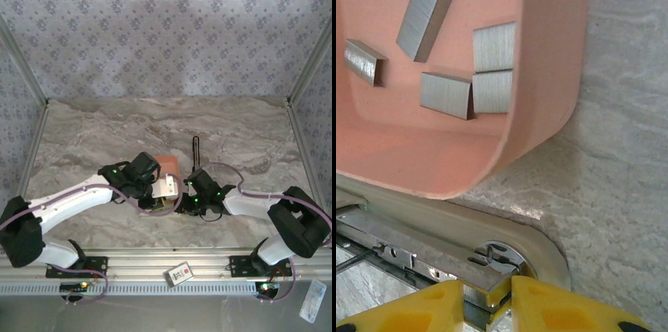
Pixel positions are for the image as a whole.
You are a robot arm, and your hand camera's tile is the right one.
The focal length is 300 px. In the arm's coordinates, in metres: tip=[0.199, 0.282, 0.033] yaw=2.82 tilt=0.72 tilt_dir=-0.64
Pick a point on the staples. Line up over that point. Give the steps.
Staples: at (445, 95)
Where the gripper would land: (486, 292)
Error right in the picture ≈ -0.026 m
Error up in the picture ≈ 0.061 m
Picture right, in the arm's axes = (cos(yaw), sin(yaw)) = (cos(2.82), sin(2.82)) = (-0.949, 0.316)
Picture up, in the arm's axes = (-sin(yaw), cos(yaw)) = (-0.316, -0.949)
Move = error right · picture right + error up · picture up = -0.026 · (-0.949, 0.316) + 0.061 · (-0.316, -0.949) = (0.005, -0.066) m
New position = tip + move = (0.199, 0.282) + (0.005, -0.066) = (0.204, 0.216) m
Distance to move = √(0.005² + (-0.066)²) = 0.066 m
Lined up before moving (within 0.02 m)? 0.066 ≥ 0.02, so no
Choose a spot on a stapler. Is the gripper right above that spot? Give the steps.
Stapler: at (415, 233)
Where the gripper would land: (486, 292)
Error right in the picture ≈ -0.036 m
Error up in the picture ≈ 0.010 m
Picture right, in the arm's axes = (cos(yaw), sin(yaw)) = (cos(2.82), sin(2.82)) = (-0.949, 0.316)
Picture up, in the arm's axes = (-sin(yaw), cos(yaw)) = (-0.316, -0.949)
Move = error right · picture right + error up · picture up = -0.036 · (-0.949, 0.316) + 0.010 · (-0.316, -0.949) = (0.031, -0.021) m
New position = tip + move = (0.199, 0.282) + (0.031, -0.021) = (0.230, 0.261) m
Distance to move = √(0.031² + (-0.021)²) = 0.037 m
Lined up (within 0.02 m)? 0.037 ≥ 0.02, so no
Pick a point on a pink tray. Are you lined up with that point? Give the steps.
Pink tray: at (392, 143)
Where the gripper would land: (486, 292)
Error right in the picture ≈ -0.041 m
Error up in the picture ≈ 0.045 m
Picture right, in the arm's axes = (cos(yaw), sin(yaw)) = (cos(2.82), sin(2.82)) = (-0.949, 0.316)
Picture up, in the arm's axes = (-sin(yaw), cos(yaw)) = (-0.316, -0.949)
Move = error right · picture right + error up · picture up = -0.041 · (-0.949, 0.316) + 0.045 · (-0.316, -0.949) = (0.025, -0.056) m
New position = tip + move = (0.199, 0.282) + (0.025, -0.056) = (0.224, 0.226) m
Distance to move = √(0.025² + (-0.056)²) = 0.061 m
Lined up (within 0.02 m)? 0.061 ≥ 0.02, so no
